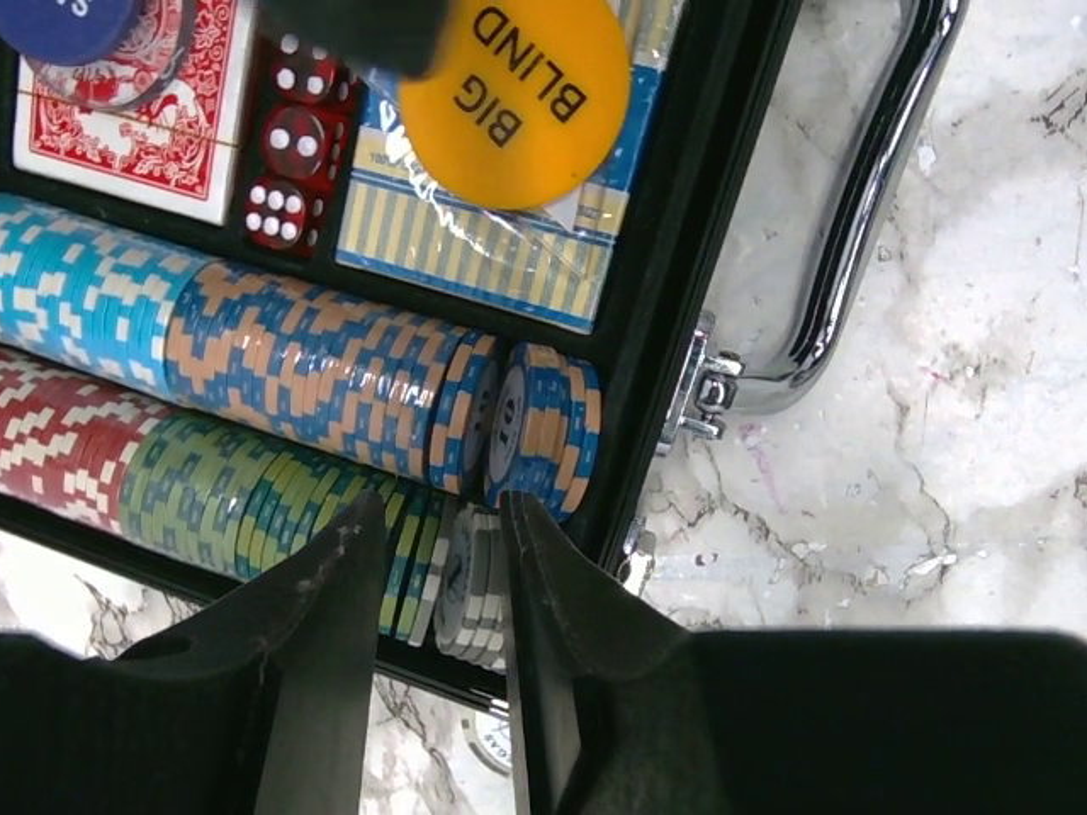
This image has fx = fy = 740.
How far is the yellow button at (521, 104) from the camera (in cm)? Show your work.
Actual span ≈ 4.8 cm
Edges: (399, 104), (627, 104)
Span in the image = 627 - 399 = 228 px
Depth = focal length × actual span / span in the image = 740 × 4.8 / 228 = 15.6 cm
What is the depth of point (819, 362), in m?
0.178
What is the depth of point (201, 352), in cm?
17.2
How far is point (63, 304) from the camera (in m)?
0.178
